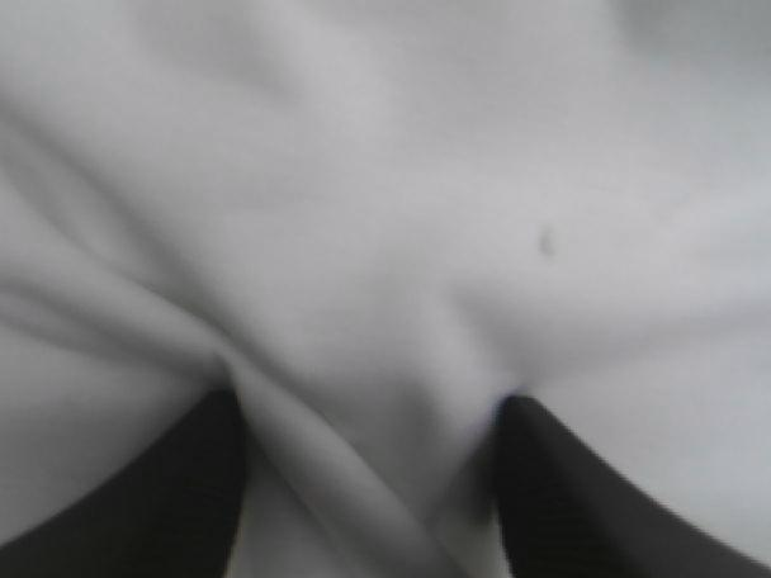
<question>How far apart are the jaw tips and the white T-shirt at 365,190? (in centimeters) Round it.</question>
<answer>5 cm.</answer>
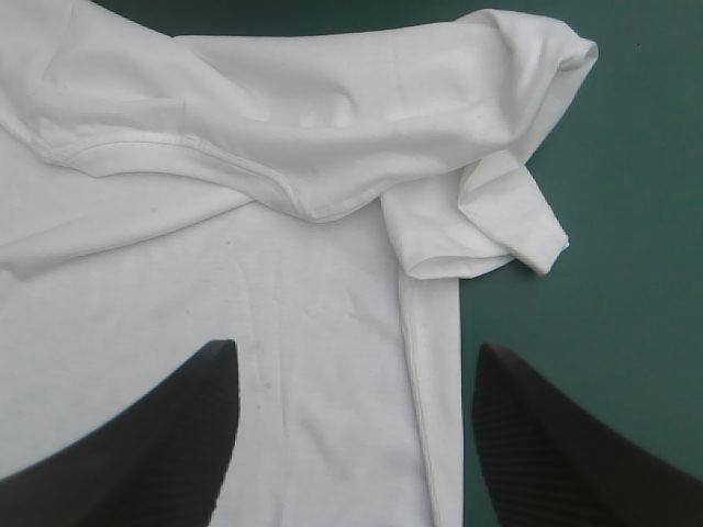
<question>How far apart are the jaw tips and the doubled-over sleeve at 483,220? (in centimeters) Round it.</question>
<answer>22 cm.</answer>
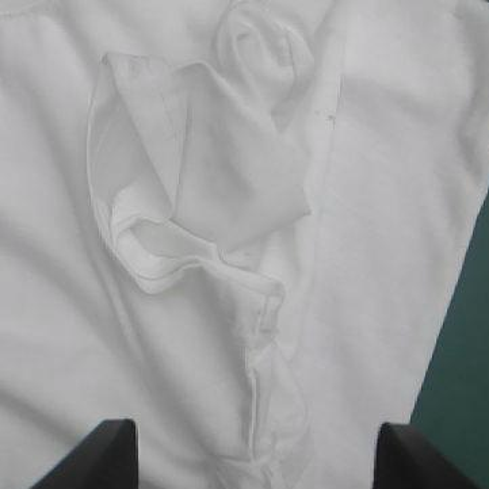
<question>How far apart are the jaw tips and the crumpled sleeve at 195,188? (in centimeters) Round it.</question>
<answer>19 cm.</answer>
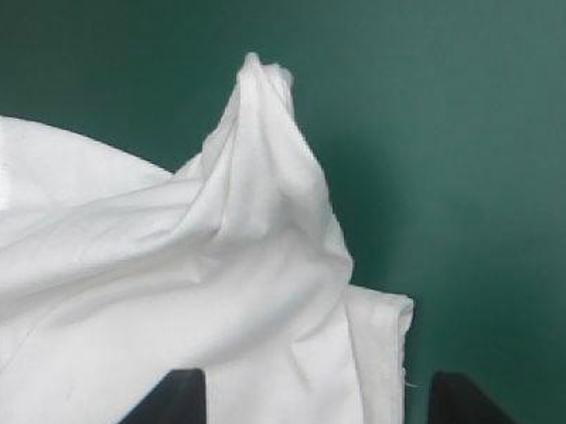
<question>How far apart are the jaw tips and the teal-green cover at 565,143? (in centimeters) Round it.</question>
<answer>16 cm.</answer>
